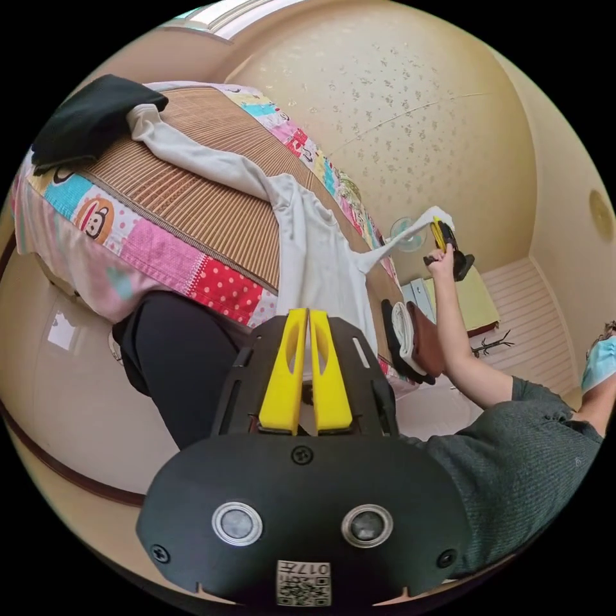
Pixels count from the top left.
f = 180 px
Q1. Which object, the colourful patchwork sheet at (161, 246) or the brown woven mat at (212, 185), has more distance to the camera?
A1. The brown woven mat.

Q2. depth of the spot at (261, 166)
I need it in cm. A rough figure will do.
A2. Around 42 cm.

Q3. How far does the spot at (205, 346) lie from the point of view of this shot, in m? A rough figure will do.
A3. Around 0.24 m.

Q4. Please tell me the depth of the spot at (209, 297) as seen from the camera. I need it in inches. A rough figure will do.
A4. Around 10 in.

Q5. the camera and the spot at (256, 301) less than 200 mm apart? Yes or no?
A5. No.

